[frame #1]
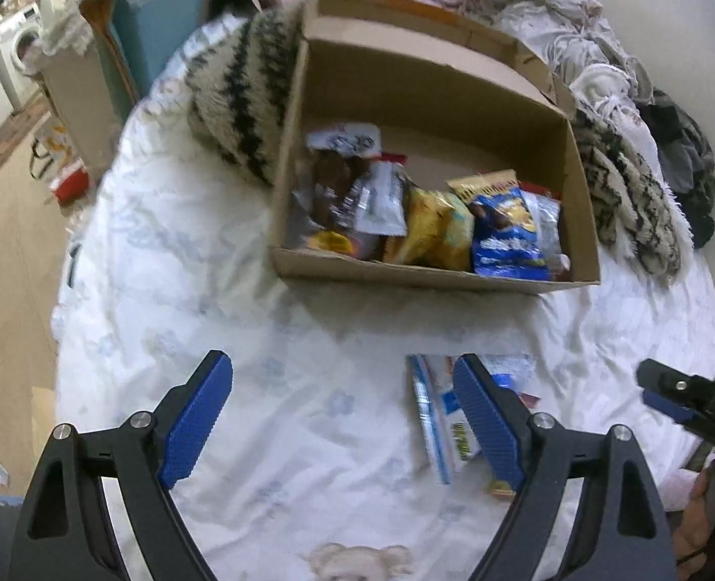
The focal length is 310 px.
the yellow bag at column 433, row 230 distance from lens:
238 mm
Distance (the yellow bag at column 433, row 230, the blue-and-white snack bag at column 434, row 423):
149 mm
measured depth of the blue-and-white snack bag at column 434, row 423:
214 mm
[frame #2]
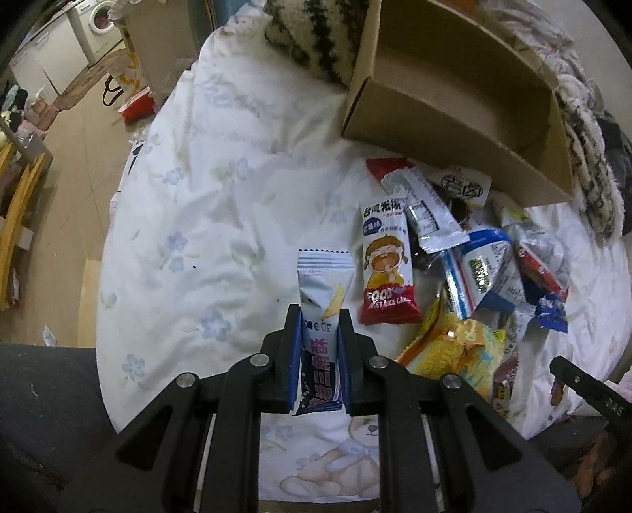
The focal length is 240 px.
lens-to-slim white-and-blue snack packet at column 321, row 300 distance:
107 mm
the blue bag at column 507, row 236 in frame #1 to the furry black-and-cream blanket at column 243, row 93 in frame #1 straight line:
269 mm
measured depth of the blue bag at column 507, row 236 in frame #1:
221 mm
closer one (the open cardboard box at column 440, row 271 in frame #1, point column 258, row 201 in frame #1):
The open cardboard box at column 440, row 271 in frame #1
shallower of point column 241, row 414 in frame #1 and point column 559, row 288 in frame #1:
Point column 241, row 414 in frame #1
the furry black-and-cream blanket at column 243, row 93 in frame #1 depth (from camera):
240 mm
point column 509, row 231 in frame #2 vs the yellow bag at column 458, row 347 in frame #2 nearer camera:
The yellow bag at column 458, row 347 in frame #2
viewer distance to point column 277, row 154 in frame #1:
260 mm
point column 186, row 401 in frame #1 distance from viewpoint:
76 mm
